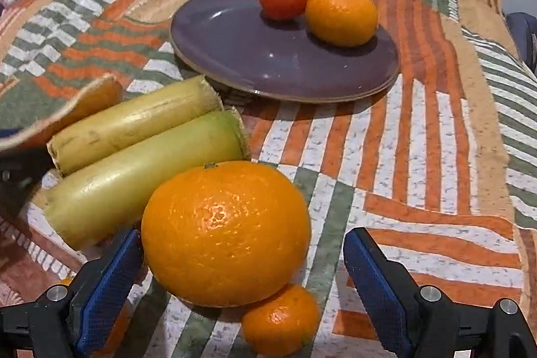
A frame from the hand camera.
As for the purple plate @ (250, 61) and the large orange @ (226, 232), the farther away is the purple plate.
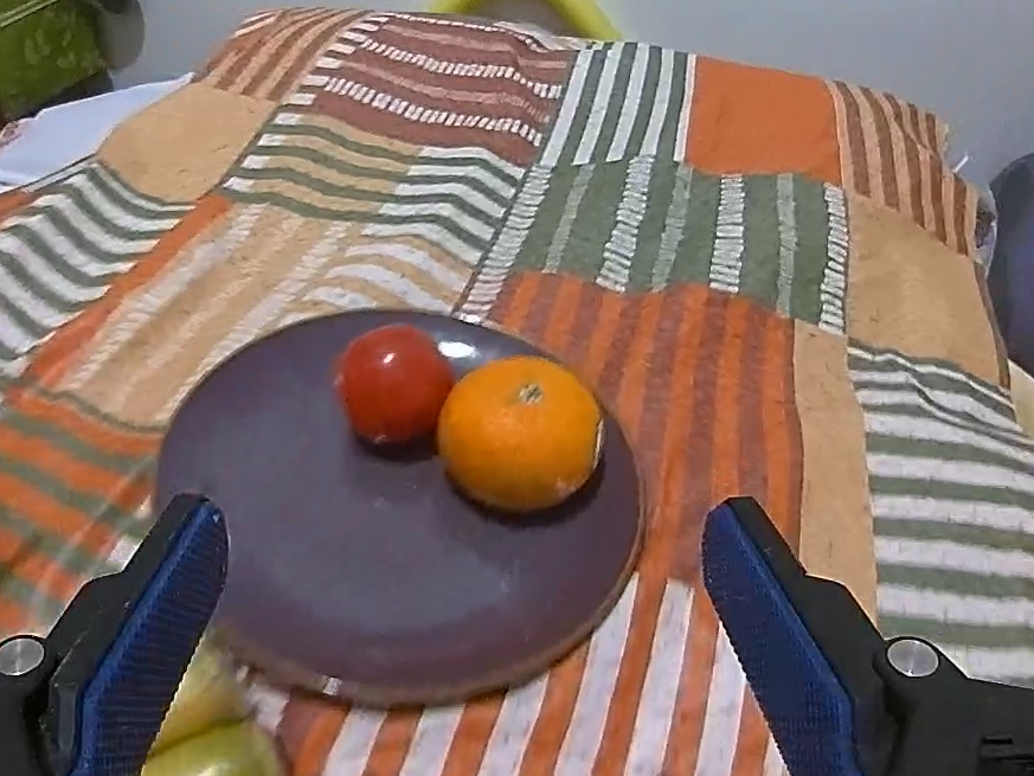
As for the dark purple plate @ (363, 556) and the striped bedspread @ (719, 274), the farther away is the striped bedspread.
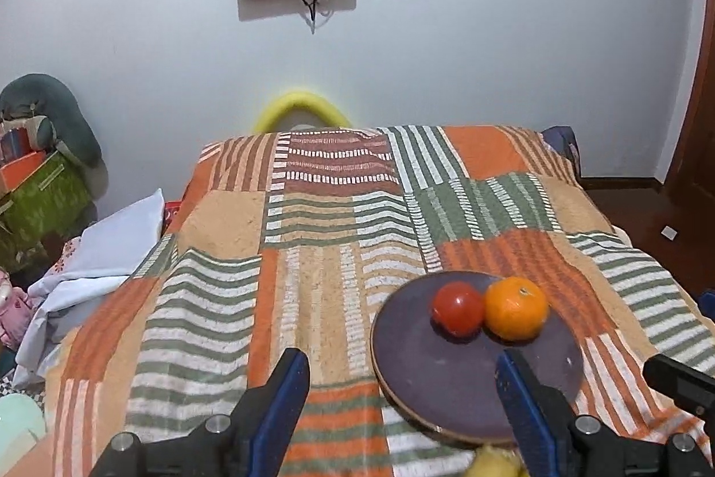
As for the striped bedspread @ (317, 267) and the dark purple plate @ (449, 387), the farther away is the striped bedspread.
